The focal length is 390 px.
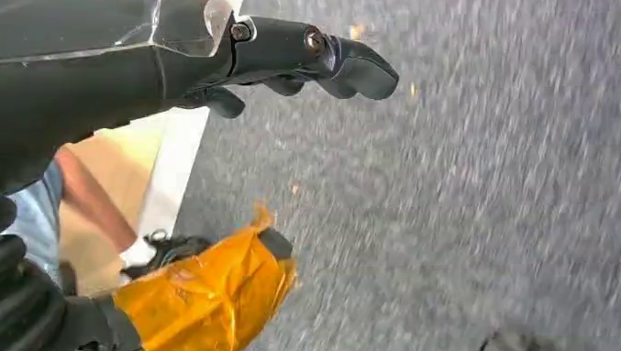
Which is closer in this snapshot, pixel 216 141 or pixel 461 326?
pixel 461 326

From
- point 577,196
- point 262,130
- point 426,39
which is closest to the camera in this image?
point 577,196

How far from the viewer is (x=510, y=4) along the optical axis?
0.566 m

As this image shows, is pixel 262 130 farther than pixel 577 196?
Yes

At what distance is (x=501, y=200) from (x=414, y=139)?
0.569 feet

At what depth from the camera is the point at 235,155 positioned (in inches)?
41.93

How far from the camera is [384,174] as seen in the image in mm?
685

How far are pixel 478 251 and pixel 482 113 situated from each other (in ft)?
0.639

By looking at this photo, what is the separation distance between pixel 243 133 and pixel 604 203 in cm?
80.4

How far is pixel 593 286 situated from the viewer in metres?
0.436

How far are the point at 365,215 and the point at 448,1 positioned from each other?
14.79 inches

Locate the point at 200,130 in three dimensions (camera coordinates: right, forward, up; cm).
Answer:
(-34.8, 122.9, 14.1)

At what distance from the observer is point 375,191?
694 millimetres

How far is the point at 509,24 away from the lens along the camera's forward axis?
0.562 meters

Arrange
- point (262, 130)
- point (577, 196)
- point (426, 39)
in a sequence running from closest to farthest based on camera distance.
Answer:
point (577, 196) < point (426, 39) < point (262, 130)

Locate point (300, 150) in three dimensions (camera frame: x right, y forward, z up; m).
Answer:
(-0.023, 0.865, 0.054)

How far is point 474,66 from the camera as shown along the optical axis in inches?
23.23

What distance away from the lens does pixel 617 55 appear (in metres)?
0.462

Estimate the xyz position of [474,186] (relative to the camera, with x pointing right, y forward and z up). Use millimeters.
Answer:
(230, 560, -16)

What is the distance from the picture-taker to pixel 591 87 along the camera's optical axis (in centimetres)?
47.5

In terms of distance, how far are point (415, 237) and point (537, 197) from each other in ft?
0.600

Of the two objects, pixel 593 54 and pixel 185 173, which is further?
pixel 185 173

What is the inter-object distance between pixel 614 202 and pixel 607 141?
69mm
